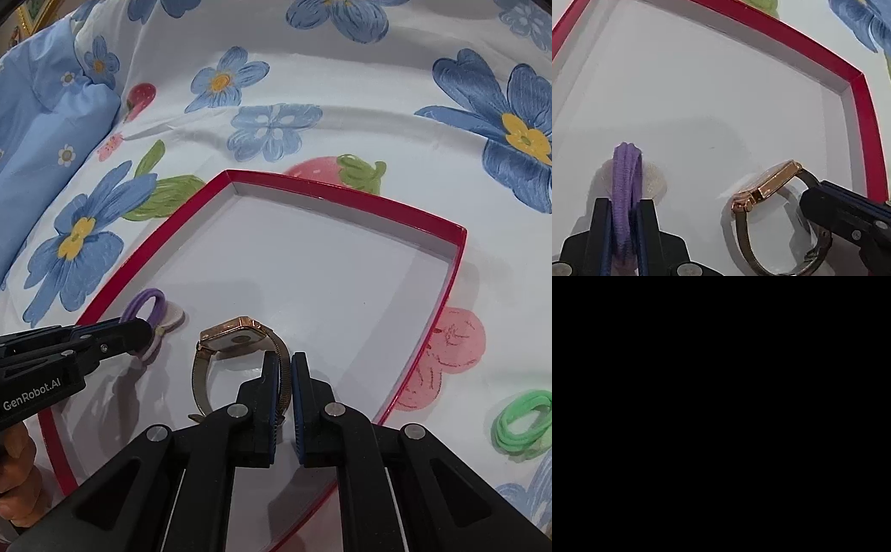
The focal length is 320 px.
The front-to-back separation from the surface at column 863, row 255 back to the red-rimmed white tray at pixel column 862, row 118 is 0.10 m.
Along the camera's viewing axis, the surface at column 615, row 38 is 0.17 m out.
Relative to the camera, the surface at column 739, row 236 sits at a depth of 0.15 m.
The distance from the camera to the surface at column 764, row 34 is 0.23 m.
The surface at column 881, row 250 sits 0.13 m from the camera.
The Euclidean distance from the surface at column 845, row 158 to the red-rimmed white tray at pixel column 862, row 118 measures 0.03 m.
